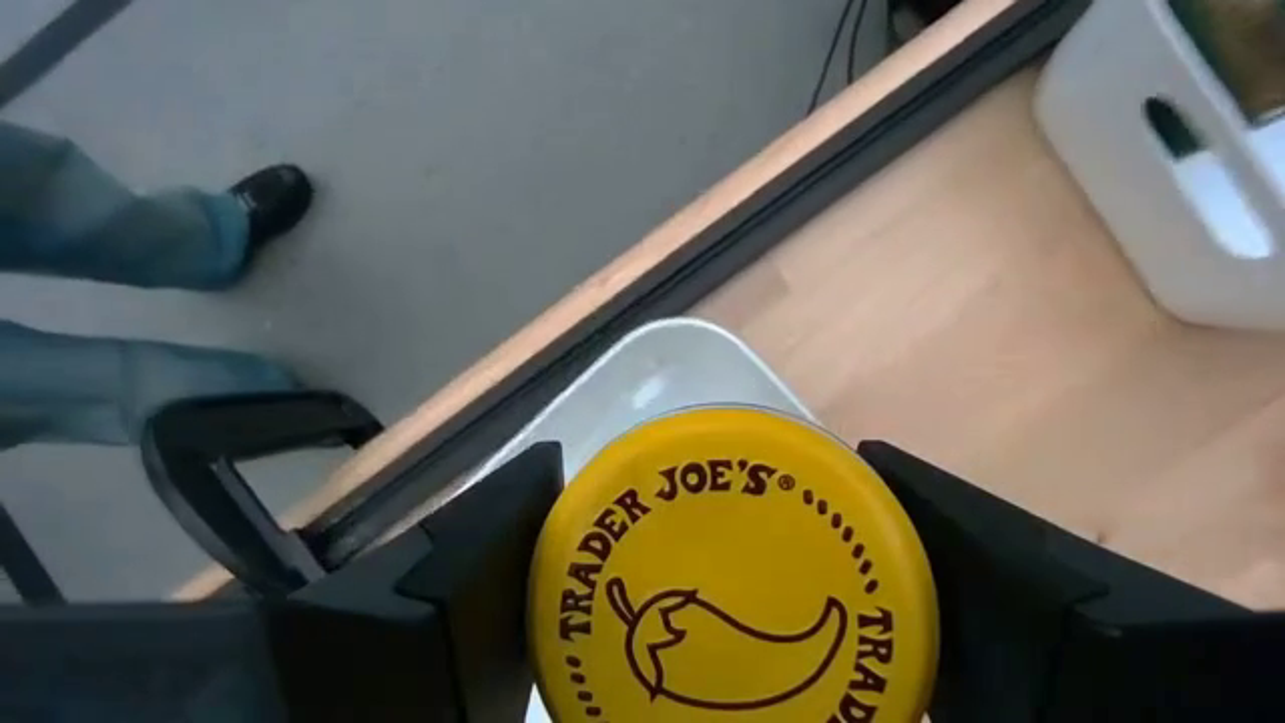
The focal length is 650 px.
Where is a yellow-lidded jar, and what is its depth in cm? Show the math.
Location: (733, 599)
Opposite edges: (533, 565), (926, 565)
Apparent span = 926 - 533 = 393 px
Physical span ≈ 4.5 cm
Depth = focal length · physical span / apparent span = 650 · 4.5 / 393 = 7.4 cm
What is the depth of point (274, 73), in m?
1.130
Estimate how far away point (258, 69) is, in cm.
113.2
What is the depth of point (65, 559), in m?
1.202
